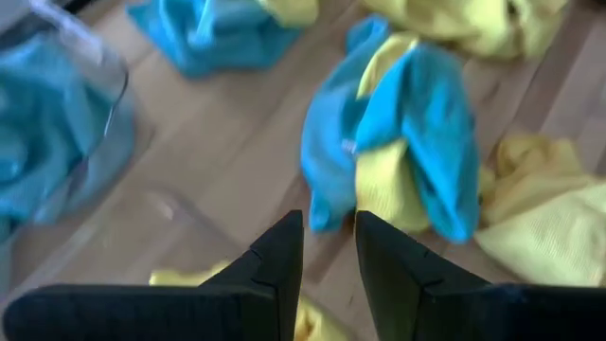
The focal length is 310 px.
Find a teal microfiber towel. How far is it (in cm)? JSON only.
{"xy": [213, 34], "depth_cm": 30.8}
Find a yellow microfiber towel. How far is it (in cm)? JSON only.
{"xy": [163, 278], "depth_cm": 28.8}
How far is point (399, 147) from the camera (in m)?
0.29
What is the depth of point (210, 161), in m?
0.34
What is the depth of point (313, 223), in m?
0.31
